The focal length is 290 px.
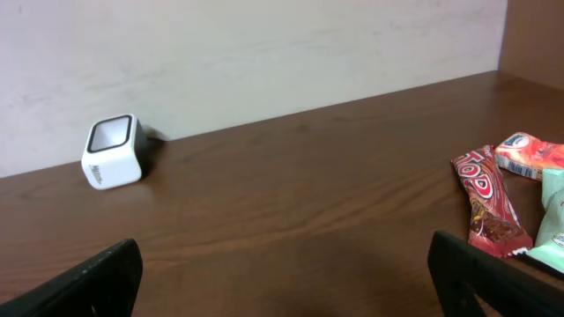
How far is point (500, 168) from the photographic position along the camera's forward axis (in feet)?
1.15

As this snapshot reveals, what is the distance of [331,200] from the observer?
1.186 ft

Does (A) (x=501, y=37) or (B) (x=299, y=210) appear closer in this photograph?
(B) (x=299, y=210)

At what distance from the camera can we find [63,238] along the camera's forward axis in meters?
0.40

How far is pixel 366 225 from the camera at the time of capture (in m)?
0.32

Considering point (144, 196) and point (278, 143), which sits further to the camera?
point (278, 143)

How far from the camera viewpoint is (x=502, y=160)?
0.34m

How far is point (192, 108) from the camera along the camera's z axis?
587mm

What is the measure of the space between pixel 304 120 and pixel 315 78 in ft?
0.29

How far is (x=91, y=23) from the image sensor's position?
491 mm

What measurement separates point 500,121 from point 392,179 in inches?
8.97

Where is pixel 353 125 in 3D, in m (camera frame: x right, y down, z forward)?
(0.136, -0.058, 0.525)

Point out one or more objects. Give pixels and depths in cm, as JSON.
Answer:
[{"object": "orange packet", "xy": [529, 154], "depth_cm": 33.0}, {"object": "white-green packet", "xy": [555, 220], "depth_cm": 24.0}, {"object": "red bar", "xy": [487, 202], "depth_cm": 28.2}]

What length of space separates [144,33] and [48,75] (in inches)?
7.80

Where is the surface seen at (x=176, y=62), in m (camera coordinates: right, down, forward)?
(-0.194, -0.180, 0.538)

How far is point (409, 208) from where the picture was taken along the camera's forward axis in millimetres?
326

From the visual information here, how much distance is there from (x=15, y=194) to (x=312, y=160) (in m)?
0.56
